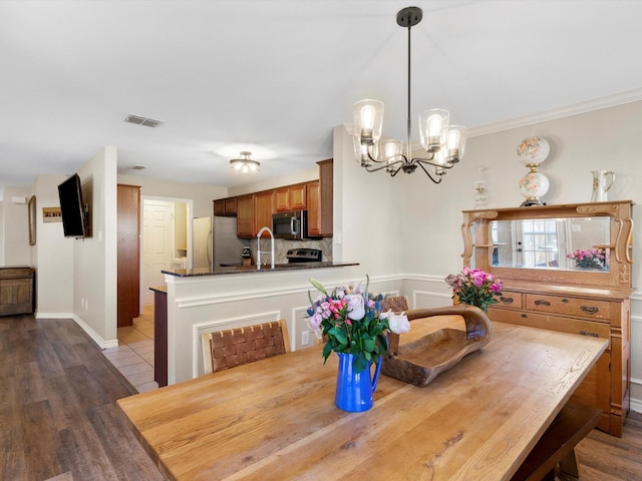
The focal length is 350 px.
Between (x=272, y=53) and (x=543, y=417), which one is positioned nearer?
(x=543, y=417)

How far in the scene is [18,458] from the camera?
6.58 ft

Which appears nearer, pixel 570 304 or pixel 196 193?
pixel 570 304

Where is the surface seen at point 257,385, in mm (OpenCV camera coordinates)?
(-232, 528, 1262)

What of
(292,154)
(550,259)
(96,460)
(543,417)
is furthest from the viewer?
(292,154)

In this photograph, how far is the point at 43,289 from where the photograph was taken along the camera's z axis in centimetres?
551

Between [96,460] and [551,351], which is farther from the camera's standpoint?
[96,460]

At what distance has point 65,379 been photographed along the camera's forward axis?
3148 millimetres

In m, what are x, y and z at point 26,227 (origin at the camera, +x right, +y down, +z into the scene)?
(-5.75, -0.25, 6.77)

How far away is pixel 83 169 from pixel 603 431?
627 cm

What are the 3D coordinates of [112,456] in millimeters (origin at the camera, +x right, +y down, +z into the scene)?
(-1228, 1276, 2043)

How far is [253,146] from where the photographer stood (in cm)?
404

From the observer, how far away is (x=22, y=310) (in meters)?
5.83

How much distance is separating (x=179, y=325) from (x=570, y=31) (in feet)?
9.53

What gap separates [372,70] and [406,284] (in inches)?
94.0

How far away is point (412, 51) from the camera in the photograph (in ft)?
6.72

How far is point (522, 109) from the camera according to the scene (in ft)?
9.50

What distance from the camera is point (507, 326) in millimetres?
2119

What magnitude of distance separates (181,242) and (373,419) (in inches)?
264

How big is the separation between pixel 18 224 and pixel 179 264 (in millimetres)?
3125

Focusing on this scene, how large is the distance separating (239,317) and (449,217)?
230 centimetres

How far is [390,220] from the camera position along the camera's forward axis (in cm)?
378

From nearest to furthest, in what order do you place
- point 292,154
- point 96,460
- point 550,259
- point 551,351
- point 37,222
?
point 551,351
point 96,460
point 550,259
point 292,154
point 37,222
